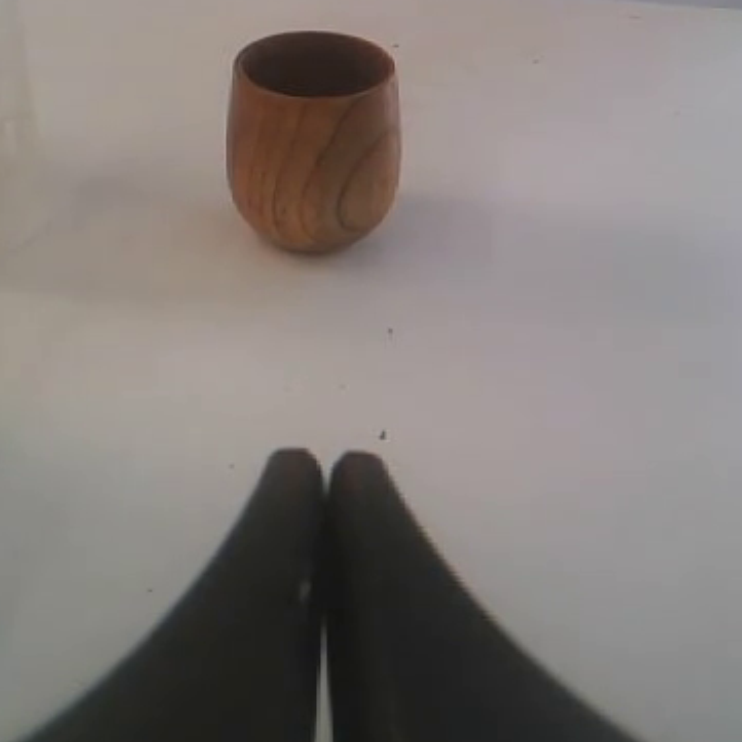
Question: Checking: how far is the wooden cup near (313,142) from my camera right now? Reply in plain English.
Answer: Measured from the camera, the wooden cup near (313,142) is 395mm away.

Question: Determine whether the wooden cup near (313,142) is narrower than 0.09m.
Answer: Yep

